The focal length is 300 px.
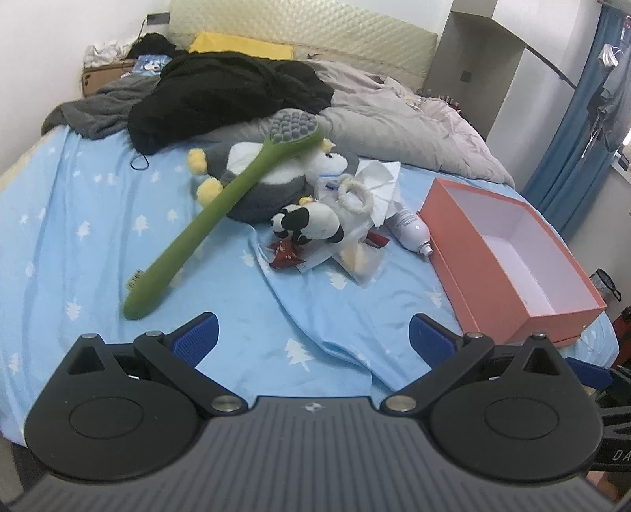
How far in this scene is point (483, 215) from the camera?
612mm

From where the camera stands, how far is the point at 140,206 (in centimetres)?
46.0

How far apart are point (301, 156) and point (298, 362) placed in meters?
0.347

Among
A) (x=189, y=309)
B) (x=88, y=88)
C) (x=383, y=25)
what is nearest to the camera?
(x=189, y=309)

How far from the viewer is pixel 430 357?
0.115 meters

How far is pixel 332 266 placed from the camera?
46.5cm

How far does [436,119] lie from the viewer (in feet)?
3.740

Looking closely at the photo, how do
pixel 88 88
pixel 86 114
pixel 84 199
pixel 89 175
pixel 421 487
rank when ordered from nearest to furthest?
pixel 421 487, pixel 84 199, pixel 89 175, pixel 86 114, pixel 88 88

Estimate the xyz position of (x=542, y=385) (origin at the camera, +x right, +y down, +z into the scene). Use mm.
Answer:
(60, 36, 54)

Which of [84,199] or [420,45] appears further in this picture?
[420,45]

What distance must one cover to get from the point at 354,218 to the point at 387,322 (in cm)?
16.6

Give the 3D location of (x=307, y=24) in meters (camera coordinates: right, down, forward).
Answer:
(-0.052, -1.461, 1.520)

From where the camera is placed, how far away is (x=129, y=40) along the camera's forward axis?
1.252 m

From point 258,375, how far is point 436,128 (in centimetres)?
111.5

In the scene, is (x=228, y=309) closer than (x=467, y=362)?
No

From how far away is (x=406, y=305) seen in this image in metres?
0.436

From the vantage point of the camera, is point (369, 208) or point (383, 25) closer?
point (369, 208)

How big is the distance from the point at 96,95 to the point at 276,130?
2.685 feet

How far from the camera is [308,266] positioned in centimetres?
44.3

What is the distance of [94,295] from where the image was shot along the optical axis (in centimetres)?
30.9

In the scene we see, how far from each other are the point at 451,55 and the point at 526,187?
132.4 centimetres

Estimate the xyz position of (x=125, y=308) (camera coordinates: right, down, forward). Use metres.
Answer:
(-0.233, 0.073, 0.303)

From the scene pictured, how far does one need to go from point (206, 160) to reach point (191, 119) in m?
0.191
